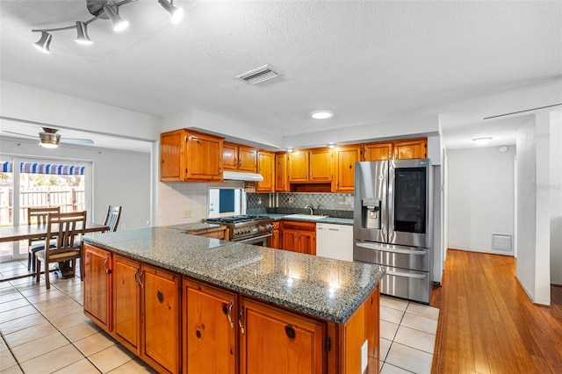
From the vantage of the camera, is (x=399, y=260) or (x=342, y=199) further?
(x=342, y=199)

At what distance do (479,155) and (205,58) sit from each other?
6.20 metres

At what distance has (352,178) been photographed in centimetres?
418

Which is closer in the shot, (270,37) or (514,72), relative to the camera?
(270,37)

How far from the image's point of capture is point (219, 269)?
150cm

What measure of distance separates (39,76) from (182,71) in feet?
4.30

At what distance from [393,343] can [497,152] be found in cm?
525

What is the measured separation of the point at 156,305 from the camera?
1.77 meters

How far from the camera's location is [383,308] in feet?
10.1

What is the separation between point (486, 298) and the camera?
328 centimetres

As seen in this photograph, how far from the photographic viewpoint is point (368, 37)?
1664 mm

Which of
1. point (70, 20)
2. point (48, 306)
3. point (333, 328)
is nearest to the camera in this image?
point (333, 328)

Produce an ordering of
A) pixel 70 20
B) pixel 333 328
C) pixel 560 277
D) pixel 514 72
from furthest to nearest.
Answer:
pixel 560 277
pixel 514 72
pixel 70 20
pixel 333 328

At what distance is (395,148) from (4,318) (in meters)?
5.02

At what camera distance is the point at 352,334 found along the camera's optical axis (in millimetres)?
1171

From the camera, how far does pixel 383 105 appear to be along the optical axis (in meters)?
2.99

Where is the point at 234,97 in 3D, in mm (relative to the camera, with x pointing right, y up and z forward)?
(-500, 957, 2748)

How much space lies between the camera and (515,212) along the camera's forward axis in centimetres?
523

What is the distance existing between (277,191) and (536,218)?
12.2ft

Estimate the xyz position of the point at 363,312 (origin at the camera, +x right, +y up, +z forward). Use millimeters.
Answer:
(427, -648, 1328)

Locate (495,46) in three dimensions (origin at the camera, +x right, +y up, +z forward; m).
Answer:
(1.46, 0.96, 1.76)

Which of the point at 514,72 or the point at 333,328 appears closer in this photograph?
the point at 333,328

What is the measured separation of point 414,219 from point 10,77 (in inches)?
175
